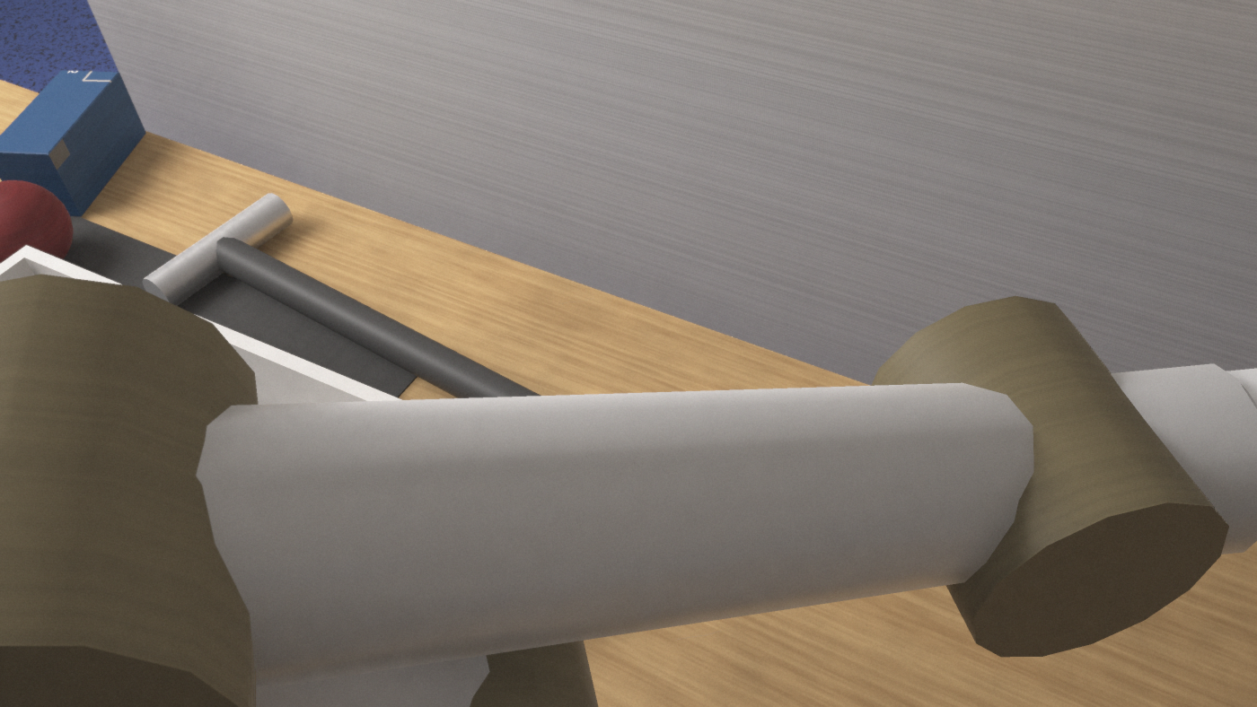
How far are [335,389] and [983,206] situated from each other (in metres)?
0.565

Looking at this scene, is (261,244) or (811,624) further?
(261,244)

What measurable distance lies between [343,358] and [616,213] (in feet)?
1.565

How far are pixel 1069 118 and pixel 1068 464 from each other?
0.524 metres

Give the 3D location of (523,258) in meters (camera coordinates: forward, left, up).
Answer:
(1.227, 0.122, 0.111)

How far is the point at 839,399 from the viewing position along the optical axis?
0.333 meters

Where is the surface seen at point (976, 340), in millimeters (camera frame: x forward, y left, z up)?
(383, -127, 5)

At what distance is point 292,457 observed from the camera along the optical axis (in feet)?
0.803

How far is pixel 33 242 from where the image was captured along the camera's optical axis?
0.711 metres

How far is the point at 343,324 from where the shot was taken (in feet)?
2.202

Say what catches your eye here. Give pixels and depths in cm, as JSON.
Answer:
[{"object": "box", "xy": [73, 137], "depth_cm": 77.9}]

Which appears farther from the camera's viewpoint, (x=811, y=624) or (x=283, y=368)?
(x=283, y=368)

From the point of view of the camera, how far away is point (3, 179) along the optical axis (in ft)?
2.551

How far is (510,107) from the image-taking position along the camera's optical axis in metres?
1.073

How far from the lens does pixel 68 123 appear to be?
780 mm

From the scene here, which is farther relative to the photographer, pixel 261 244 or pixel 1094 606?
pixel 261 244

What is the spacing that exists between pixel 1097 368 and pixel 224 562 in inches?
11.82

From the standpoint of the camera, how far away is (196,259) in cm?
71.6
